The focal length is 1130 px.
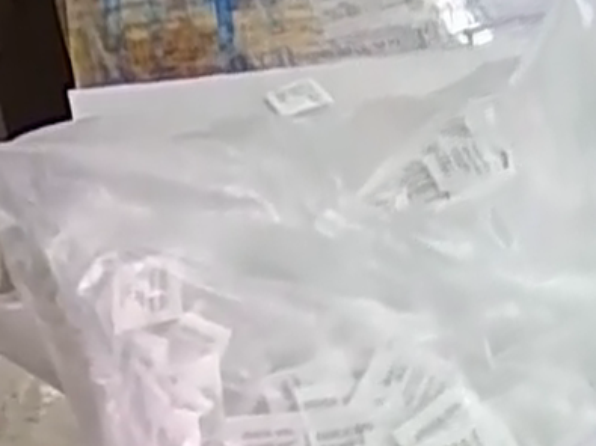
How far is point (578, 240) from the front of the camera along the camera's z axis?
63.5cm

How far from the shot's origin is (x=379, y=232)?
1.710 ft

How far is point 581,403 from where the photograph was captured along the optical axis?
1.781 ft

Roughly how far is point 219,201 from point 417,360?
0.156m

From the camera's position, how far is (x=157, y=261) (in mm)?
589

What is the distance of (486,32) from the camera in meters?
0.942

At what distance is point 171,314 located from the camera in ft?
1.886

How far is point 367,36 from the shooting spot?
3.218 ft

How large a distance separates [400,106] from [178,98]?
0.206 meters

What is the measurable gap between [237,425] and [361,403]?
0.058 meters

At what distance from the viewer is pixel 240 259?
57.7cm

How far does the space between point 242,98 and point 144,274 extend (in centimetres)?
32.8

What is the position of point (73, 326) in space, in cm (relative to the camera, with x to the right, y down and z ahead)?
(-12.2, 5.7, 63.6)

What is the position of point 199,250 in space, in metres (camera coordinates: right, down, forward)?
(-0.048, 0.014, 0.577)

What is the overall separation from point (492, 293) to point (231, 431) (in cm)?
13.7

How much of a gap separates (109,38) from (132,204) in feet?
1.144

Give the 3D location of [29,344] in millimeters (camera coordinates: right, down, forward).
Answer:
(-263, 121, 1146)

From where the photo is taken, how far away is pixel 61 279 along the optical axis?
25.09 inches
